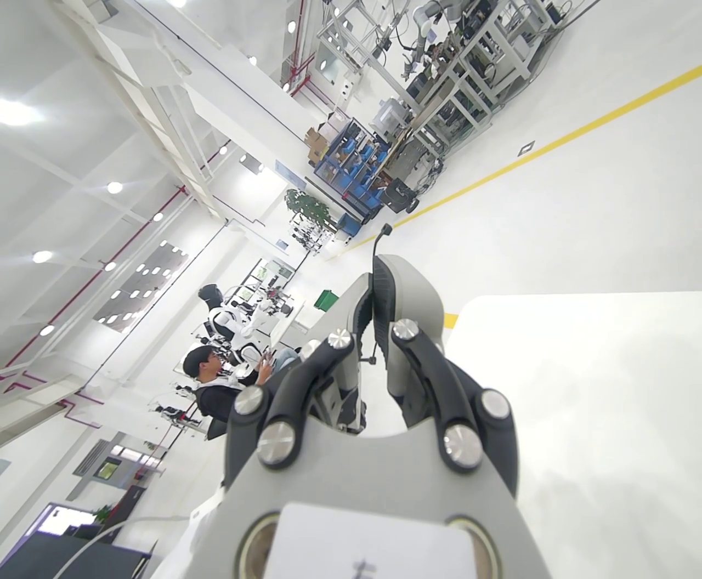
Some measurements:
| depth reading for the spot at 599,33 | 2.27 m. |
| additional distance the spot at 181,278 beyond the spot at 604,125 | 4.48 m. |
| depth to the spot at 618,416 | 0.26 m. |
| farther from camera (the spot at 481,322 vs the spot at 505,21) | The spot at 505,21. |
